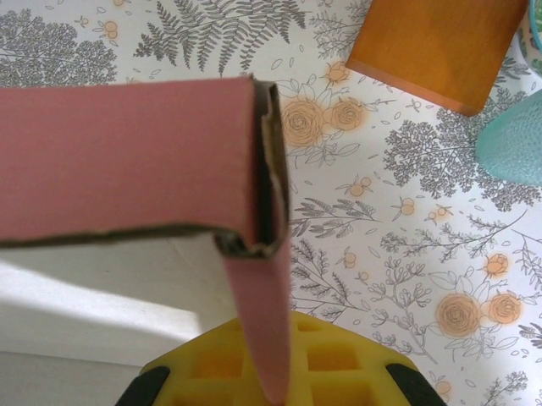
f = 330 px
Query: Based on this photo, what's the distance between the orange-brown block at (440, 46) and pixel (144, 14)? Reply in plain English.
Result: In the real scene, the orange-brown block at (440, 46) and pixel (144, 14) are separated by 26.3 centimeters, point to point.
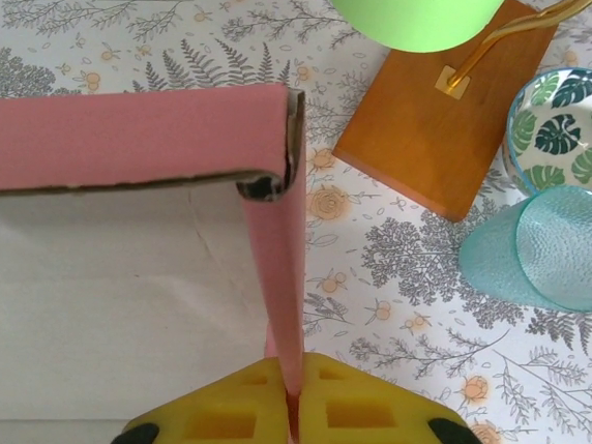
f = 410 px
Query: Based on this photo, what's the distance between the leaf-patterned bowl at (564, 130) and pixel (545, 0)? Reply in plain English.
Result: In the real scene, the leaf-patterned bowl at (564, 130) and pixel (545, 0) are separated by 14.1 centimeters, point to point.
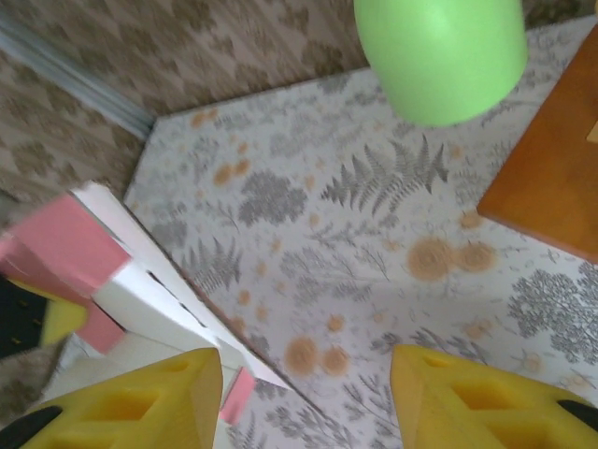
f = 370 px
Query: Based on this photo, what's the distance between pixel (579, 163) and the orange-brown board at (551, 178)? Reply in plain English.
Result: In the real scene, pixel (579, 163) and the orange-brown board at (551, 178) are separated by 2.3 centimeters, point to point.
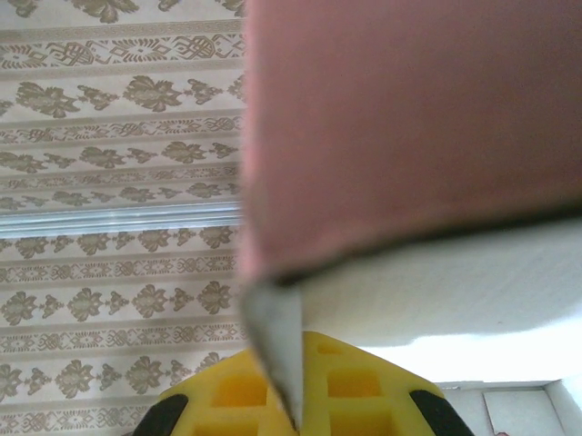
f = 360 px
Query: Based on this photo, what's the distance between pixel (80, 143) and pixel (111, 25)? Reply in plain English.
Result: In the real scene, pixel (80, 143) and pixel (111, 25) are separated by 24.8 centimeters, point to point.
